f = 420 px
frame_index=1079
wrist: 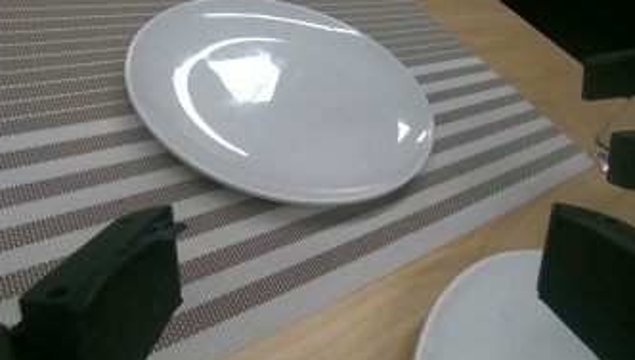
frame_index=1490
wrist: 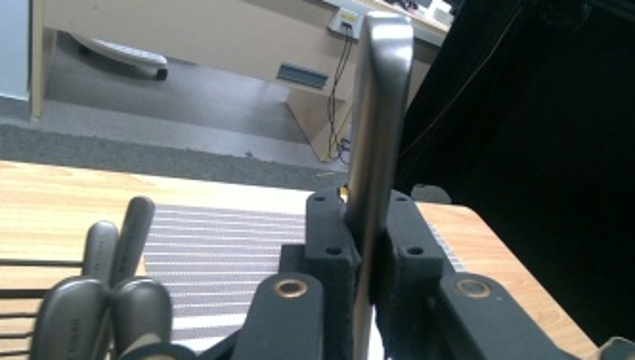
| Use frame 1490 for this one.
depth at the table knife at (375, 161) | 3.1 inches |
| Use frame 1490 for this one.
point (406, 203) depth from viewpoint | 3.9 inches |
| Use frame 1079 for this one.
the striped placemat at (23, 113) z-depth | 8.6 inches |
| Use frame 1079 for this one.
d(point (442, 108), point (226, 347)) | 10.0 inches |
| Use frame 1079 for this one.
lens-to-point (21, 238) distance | 6.9 inches |
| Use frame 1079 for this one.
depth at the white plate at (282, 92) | 11.3 inches |
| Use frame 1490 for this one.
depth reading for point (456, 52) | 60.8 inches |
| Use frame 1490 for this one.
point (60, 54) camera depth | 70.3 inches |
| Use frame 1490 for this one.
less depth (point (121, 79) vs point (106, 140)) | point (106, 140) |
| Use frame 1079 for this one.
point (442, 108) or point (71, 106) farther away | point (442, 108) |
